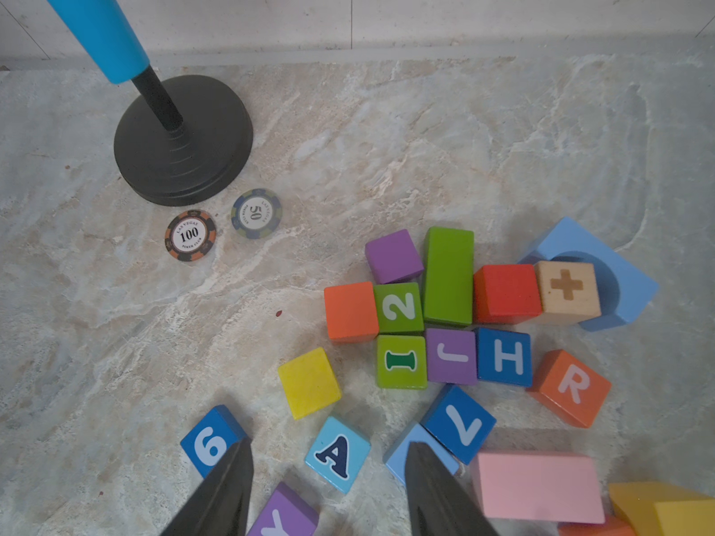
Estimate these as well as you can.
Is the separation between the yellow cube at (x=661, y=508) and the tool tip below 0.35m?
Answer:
Yes.
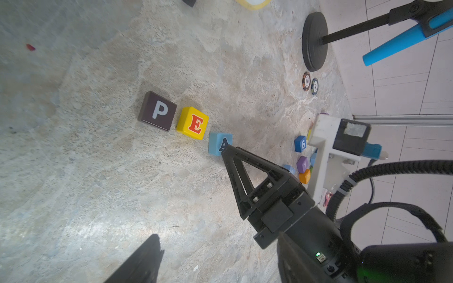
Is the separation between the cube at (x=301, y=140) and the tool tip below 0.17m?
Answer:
No.
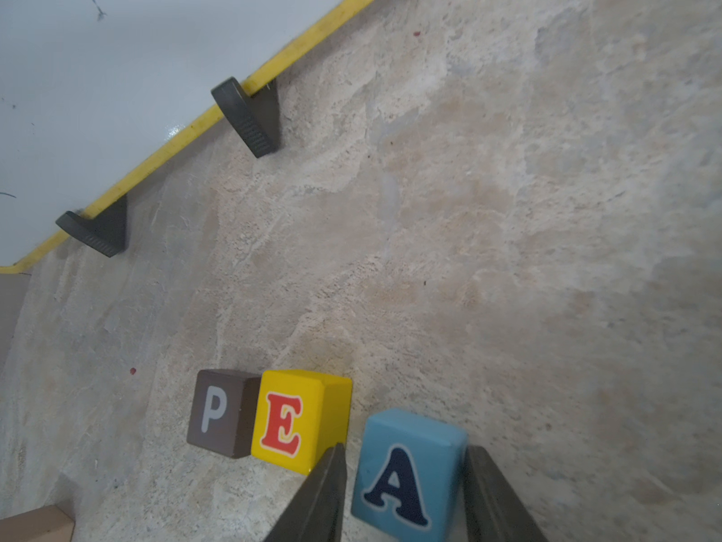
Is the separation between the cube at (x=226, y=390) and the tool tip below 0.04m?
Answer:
No.
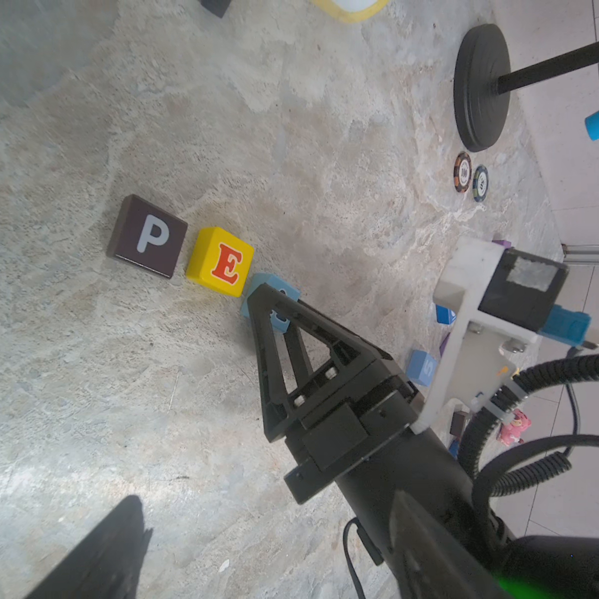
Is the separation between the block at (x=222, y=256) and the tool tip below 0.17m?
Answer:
Yes.
